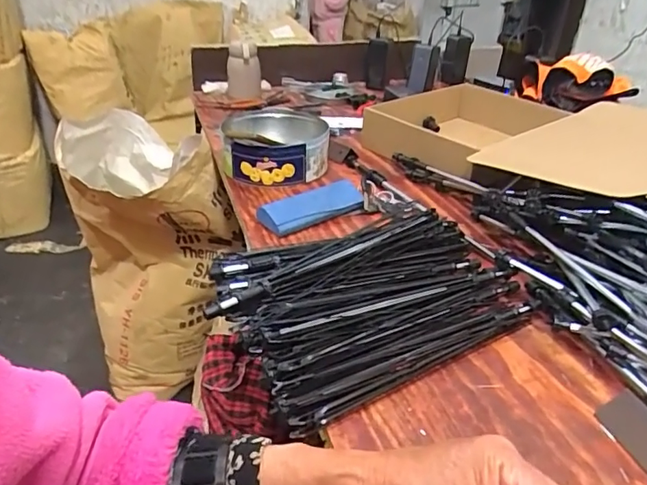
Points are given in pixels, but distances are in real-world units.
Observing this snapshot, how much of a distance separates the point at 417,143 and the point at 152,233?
71.4cm

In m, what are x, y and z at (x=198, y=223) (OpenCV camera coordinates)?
(-0.278, -0.042, 1.112)

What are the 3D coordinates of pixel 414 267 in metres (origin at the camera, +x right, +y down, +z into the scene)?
(0.115, 0.031, 0.627)

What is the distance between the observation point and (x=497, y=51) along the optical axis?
6.338 ft

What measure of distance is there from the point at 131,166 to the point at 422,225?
986mm

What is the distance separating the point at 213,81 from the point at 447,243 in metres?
1.010

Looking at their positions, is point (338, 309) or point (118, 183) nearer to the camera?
point (338, 309)

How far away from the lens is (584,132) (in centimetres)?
97.6

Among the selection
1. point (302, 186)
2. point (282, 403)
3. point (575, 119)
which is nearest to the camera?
point (282, 403)

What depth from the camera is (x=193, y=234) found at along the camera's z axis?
1271 millimetres

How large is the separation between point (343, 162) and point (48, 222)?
194.9 cm

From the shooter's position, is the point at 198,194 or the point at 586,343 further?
the point at 198,194

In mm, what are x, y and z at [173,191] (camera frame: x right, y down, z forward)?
(-305, -104, 1018)

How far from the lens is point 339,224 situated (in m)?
0.775

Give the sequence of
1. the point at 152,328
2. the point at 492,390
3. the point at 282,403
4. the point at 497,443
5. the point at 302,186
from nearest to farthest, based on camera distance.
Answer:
1. the point at 497,443
2. the point at 282,403
3. the point at 492,390
4. the point at 302,186
5. the point at 152,328

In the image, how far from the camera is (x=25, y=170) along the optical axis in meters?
2.270

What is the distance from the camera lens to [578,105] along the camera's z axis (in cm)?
112.5

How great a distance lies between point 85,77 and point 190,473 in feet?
8.324

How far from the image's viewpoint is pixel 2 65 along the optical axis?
7.179 feet

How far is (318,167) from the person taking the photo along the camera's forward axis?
3.003ft

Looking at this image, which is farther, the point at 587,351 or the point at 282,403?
the point at 587,351

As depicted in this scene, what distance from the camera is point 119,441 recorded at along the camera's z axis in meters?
0.322

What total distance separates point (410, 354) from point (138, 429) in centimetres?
28.3
